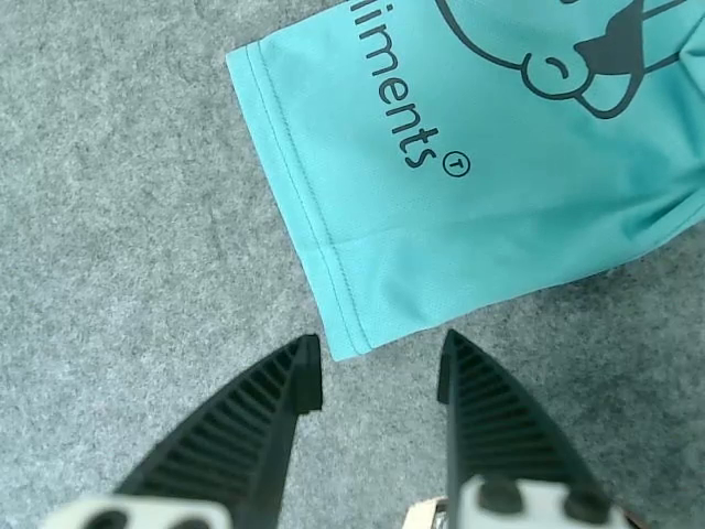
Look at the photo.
Question: I'd like to know the width of the hem at pixel <296, 208>.
Answer: 0.7 in

Question: In the real world, how long is the hem at pixel <296, 208>?
Answer: 5.6 in

